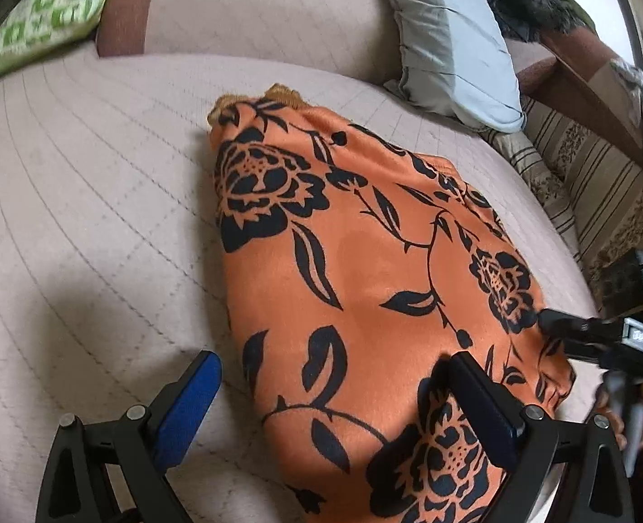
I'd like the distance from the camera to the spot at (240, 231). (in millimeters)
~110 mm
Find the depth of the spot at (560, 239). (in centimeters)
~43.4 cm
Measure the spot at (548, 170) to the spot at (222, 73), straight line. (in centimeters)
~69.6 cm
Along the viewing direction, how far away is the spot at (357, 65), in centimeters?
~40.6 cm
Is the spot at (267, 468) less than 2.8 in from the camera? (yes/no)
No
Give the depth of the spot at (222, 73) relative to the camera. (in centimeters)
~27.1 cm
